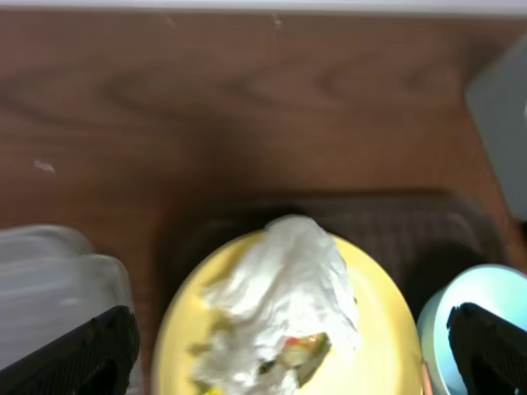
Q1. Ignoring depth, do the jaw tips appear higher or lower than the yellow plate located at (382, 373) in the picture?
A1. higher

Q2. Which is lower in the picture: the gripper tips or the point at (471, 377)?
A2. the point at (471, 377)

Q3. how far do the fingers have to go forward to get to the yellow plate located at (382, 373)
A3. 11 cm

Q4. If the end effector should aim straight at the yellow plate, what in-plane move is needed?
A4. right 7 cm and down 16 cm

